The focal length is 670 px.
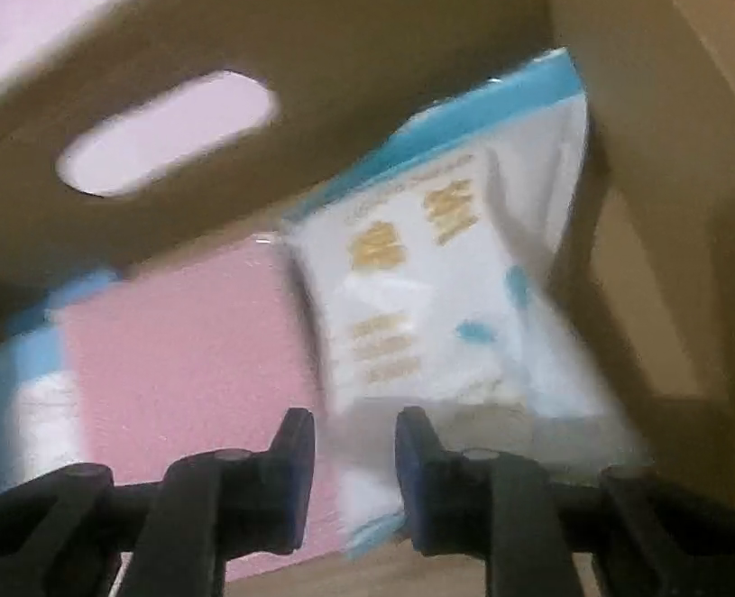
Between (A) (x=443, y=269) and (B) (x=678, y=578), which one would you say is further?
(A) (x=443, y=269)

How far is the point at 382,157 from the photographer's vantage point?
20.3 centimetres

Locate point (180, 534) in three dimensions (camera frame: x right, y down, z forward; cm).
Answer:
(-2.2, 2.8, 7.4)

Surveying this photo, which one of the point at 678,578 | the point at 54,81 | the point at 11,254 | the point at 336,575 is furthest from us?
the point at 11,254

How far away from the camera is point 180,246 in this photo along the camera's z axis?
0.809 ft

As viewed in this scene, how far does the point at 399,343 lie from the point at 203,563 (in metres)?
0.111

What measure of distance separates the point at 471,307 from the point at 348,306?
38 millimetres

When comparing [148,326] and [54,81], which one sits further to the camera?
[148,326]

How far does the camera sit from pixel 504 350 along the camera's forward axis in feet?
0.517

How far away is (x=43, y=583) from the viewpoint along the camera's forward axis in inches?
2.39

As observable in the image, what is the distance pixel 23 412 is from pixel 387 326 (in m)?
0.155

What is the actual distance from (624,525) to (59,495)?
0.072m

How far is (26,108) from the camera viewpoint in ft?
0.542

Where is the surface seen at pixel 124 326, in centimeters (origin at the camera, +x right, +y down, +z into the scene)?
(-8.1, 1.0, 21.4)

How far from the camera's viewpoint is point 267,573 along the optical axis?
200 mm

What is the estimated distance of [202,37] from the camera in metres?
0.160

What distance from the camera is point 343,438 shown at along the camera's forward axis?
176 mm

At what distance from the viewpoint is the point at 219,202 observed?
229 mm

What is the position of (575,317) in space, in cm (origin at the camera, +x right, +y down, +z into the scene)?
(6.1, 0.6, 19.0)

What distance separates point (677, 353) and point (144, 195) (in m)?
0.174

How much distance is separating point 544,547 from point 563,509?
1.4 cm

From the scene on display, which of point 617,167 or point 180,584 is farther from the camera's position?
point 617,167

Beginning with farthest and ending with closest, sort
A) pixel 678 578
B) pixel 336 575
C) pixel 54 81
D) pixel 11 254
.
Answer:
pixel 11 254, pixel 336 575, pixel 54 81, pixel 678 578
